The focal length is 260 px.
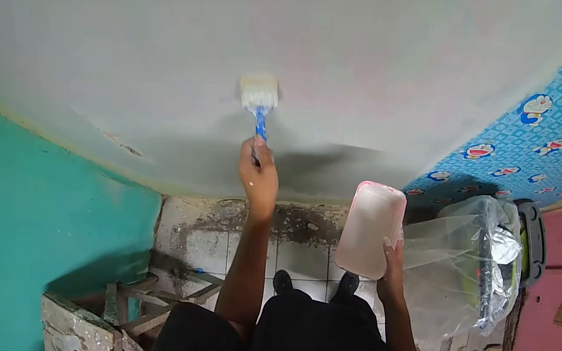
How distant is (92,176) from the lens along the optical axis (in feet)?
3.172

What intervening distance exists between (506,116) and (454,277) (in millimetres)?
491

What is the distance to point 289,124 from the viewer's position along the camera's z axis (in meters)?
0.602

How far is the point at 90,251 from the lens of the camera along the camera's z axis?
0.974m

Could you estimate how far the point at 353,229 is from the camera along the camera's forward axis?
51.8 cm

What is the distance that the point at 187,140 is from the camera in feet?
2.338

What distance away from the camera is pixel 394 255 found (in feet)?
1.458

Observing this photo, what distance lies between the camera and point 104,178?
1.059 m

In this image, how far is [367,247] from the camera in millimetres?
511

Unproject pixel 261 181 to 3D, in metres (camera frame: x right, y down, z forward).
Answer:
(-0.033, 0.010, 0.437)

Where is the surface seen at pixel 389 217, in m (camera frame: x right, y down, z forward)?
(0.248, 0.090, 0.547)

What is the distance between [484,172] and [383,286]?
0.624 m

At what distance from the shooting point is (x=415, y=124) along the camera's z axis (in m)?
0.528

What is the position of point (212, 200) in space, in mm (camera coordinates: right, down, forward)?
(-430, 155, 1601)
